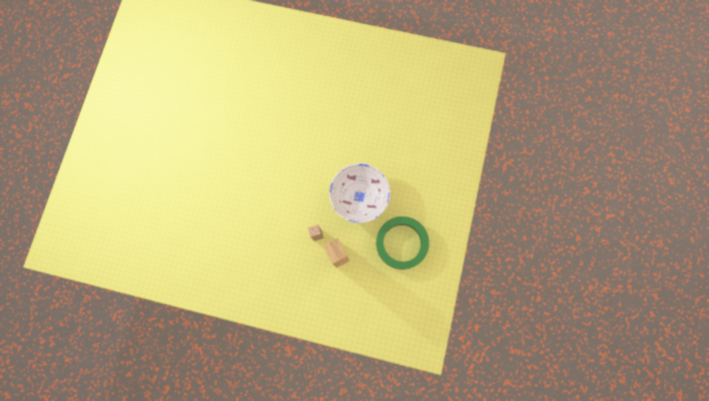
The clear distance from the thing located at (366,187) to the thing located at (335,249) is 46 millimetres.
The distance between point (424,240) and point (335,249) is 198 millimetres.
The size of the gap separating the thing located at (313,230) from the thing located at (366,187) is 44 millimetres.
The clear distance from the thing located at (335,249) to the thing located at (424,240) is 59 millimetres.
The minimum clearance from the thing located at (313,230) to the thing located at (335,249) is 28 millimetres.
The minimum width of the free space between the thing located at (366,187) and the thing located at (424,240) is 23 millimetres.
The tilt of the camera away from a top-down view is 11°.
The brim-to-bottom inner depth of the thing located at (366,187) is 43 millimetres.
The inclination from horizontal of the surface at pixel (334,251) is 0°.
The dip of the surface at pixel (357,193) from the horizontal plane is 0°.
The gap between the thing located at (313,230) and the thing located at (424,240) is 107 millimetres.
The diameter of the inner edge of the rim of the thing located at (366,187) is 118 millimetres.
